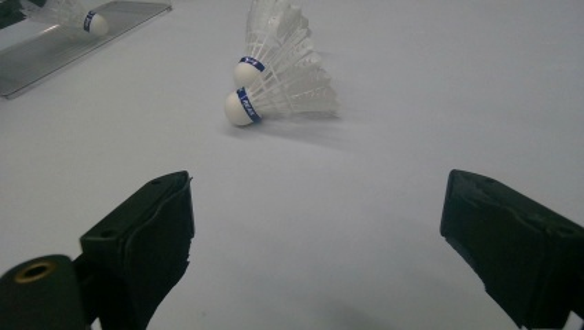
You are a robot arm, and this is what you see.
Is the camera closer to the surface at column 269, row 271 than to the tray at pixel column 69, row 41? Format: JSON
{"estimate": true}
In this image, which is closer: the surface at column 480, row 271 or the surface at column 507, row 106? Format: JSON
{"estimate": "surface at column 480, row 271"}
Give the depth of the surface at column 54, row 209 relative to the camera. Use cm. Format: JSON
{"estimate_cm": 19.4}
